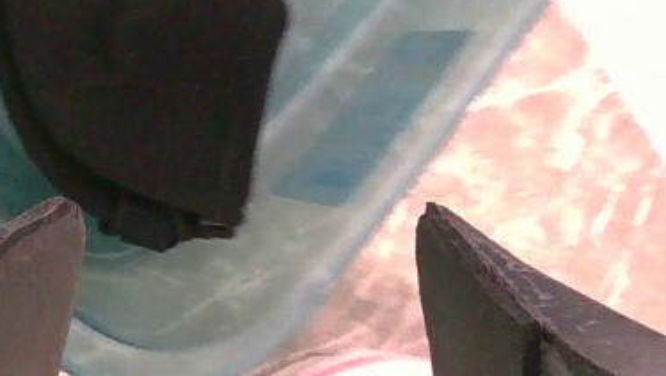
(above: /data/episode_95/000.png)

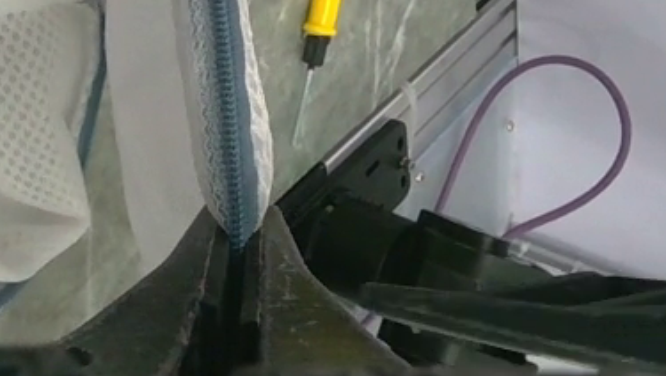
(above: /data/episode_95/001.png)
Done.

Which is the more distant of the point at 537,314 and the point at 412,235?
point at 412,235

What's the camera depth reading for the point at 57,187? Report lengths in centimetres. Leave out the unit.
26.8

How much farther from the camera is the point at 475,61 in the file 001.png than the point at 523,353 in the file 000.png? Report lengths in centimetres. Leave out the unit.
55.1

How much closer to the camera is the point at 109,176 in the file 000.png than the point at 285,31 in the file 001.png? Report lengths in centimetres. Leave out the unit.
14.8

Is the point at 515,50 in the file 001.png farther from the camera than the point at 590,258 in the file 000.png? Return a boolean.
true

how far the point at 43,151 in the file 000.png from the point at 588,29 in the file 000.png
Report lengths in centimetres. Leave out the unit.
41.9

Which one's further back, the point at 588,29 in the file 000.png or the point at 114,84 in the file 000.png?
point at 588,29 in the file 000.png

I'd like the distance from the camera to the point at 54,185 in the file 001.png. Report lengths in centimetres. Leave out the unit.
26.7

